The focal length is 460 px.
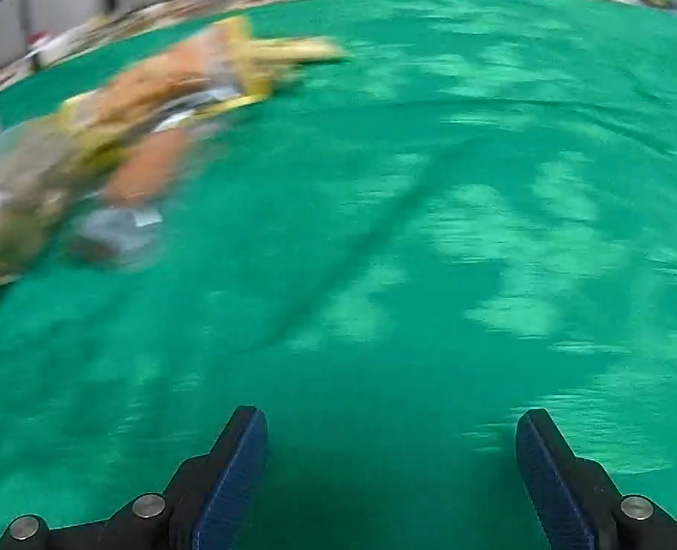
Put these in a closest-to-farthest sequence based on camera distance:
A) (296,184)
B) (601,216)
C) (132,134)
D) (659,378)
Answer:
(659,378), (601,216), (296,184), (132,134)

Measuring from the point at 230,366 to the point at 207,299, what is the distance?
0.038 meters

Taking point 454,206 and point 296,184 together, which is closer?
point 454,206

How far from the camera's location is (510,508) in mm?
114

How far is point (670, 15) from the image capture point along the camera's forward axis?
1.445ft

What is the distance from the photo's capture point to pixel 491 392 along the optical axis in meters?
0.141

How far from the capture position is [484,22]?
1.281ft

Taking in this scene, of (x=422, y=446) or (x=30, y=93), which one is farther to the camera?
(x=30, y=93)

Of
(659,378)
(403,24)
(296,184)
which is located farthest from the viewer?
(403,24)

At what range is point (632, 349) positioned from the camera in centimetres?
14.0

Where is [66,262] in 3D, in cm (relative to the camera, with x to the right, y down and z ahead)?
(-15.3, -0.8, 22.4)

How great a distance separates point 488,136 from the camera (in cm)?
24.1

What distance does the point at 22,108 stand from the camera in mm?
472

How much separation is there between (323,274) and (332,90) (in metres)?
0.177

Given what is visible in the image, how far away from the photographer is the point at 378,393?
148 mm

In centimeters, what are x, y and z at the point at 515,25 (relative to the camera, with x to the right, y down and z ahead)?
(16.8, -25.1, 38.1)

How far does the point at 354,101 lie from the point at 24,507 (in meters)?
0.291

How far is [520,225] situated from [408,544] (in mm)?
140

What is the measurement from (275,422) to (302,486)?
24 millimetres

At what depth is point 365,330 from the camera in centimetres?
16.5

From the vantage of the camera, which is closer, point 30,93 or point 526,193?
point 526,193

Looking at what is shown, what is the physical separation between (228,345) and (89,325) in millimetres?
76

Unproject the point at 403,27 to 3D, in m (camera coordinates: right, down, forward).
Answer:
(0.057, -0.240, 0.393)
